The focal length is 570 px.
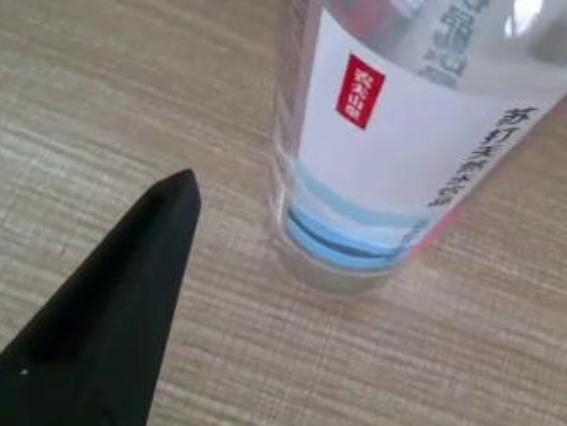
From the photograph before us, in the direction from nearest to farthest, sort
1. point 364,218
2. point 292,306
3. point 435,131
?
point 435,131, point 364,218, point 292,306

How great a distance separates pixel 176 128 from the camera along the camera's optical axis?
9.21 inches

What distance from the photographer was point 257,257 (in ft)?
0.72

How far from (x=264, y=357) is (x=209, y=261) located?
1.63 inches

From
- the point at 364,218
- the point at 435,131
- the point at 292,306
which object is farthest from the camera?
the point at 292,306

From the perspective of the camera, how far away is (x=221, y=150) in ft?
0.76

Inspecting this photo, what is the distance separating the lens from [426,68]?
84 millimetres

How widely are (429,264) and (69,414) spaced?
171 mm

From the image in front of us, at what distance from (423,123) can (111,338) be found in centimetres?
5.9

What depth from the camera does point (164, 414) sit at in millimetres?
199

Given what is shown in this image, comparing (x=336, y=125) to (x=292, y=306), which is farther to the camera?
(x=292, y=306)

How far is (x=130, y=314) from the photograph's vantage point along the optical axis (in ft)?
0.29

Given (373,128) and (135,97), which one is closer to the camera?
(373,128)

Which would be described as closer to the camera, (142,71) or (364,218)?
(364,218)

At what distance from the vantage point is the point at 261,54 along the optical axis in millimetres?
246

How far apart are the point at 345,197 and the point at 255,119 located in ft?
0.39

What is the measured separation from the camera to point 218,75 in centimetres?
24.2

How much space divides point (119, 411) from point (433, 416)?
149 mm

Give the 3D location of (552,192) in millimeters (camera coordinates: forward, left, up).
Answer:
(233, -118, 9)

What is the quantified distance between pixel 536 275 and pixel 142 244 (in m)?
0.18

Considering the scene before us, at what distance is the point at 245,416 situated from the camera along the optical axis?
200 millimetres

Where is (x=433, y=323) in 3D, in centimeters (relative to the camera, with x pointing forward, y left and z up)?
(21.4, -5.9, -4.3)

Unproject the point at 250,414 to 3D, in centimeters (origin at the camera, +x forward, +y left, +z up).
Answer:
(20.0, 1.1, -7.0)
